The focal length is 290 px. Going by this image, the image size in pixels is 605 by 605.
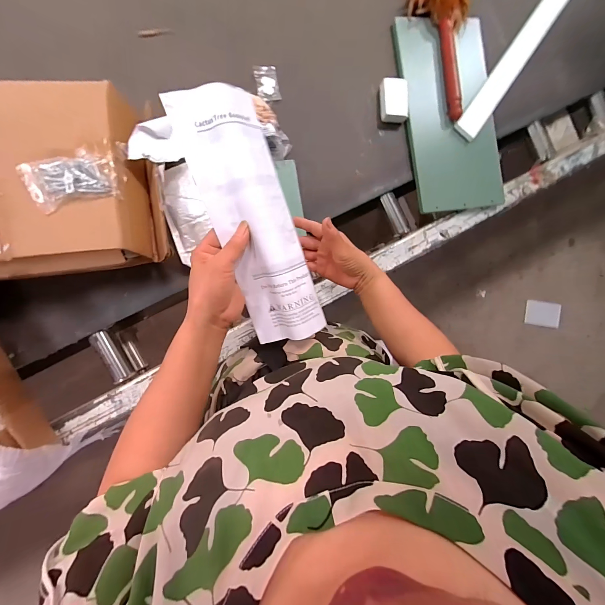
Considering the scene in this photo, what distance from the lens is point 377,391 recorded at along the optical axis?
0.24m

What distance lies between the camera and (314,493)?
7.82 inches

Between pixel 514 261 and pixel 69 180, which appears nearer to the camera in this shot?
pixel 69 180

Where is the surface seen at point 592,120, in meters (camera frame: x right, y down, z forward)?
(0.687, -0.430, 0.647)

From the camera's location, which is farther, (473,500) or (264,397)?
(264,397)

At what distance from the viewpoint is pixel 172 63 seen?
1.796ft

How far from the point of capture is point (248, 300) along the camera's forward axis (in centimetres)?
35.7

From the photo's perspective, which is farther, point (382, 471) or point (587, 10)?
point (587, 10)

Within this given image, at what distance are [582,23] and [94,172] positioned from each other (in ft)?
3.28

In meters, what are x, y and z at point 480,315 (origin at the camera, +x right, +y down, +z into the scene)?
(0.923, 0.069, 1.441)

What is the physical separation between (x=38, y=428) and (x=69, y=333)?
0.470 feet

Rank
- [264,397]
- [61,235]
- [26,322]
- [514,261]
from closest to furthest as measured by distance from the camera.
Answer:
1. [264,397]
2. [61,235]
3. [26,322]
4. [514,261]

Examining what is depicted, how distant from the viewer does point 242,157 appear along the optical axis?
0.30m

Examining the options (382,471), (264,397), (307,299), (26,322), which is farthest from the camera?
(26,322)

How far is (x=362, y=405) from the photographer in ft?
0.77

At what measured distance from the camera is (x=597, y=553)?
143mm

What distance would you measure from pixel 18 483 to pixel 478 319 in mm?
1677

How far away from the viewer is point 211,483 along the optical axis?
0.21 meters

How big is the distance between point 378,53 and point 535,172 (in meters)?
0.42

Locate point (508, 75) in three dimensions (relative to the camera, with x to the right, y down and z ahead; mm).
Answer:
(429, -470, 573)

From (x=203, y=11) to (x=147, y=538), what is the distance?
772 millimetres

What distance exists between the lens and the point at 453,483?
0.18m

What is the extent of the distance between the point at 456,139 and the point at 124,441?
0.74 m
